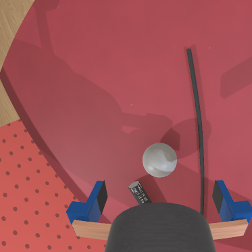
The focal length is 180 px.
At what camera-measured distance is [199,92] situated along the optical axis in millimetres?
181

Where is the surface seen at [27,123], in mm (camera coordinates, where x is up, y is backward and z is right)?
(7, -330, -197)

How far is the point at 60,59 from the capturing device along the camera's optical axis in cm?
24.9

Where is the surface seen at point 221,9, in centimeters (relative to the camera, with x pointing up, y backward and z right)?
(12.4, -14.2, 9.2)

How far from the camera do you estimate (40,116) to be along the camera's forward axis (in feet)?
0.997

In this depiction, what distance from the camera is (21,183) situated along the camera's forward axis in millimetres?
507

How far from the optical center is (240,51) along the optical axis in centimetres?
14.8

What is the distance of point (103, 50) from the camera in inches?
8.47

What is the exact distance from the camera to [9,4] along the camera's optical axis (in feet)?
4.964

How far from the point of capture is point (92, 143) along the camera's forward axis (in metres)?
0.268

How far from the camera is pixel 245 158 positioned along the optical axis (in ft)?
0.578

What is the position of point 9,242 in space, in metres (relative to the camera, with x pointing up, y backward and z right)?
(-0.311, -0.368, -0.346)
